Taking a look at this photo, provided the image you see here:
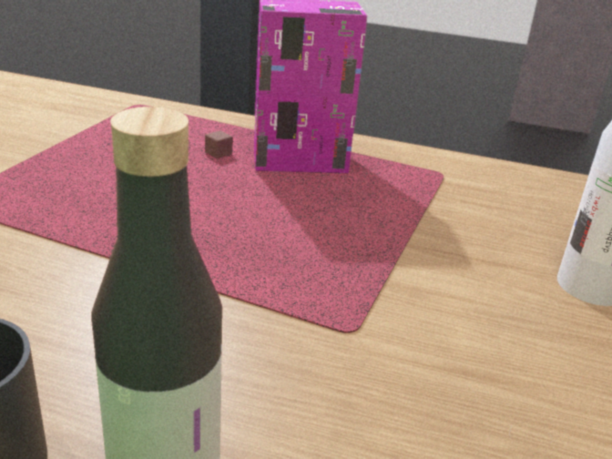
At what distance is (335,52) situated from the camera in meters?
0.70

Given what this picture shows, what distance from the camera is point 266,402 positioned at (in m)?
0.46

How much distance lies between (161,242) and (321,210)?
42.2 centimetres

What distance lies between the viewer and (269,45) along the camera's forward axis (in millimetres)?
691

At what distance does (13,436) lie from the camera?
1.169 ft

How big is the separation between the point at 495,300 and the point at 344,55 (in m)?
0.29

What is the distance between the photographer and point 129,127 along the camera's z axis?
0.26 meters

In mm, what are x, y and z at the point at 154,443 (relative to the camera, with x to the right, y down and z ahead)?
(-71, 100, 316)

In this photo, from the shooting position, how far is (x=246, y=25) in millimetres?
2012

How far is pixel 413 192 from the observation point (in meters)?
0.74

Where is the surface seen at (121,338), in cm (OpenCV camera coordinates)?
(-7.9, 4.6, 28.9)

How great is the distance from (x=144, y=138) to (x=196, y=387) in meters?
0.12

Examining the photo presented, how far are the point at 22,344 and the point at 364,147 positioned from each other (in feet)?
1.81

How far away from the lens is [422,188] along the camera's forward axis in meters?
0.75

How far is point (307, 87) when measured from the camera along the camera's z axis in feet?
2.35

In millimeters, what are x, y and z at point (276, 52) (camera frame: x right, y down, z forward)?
(-30, -181, 695)
